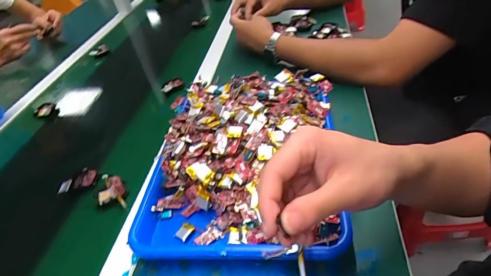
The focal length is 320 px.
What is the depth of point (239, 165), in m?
0.417
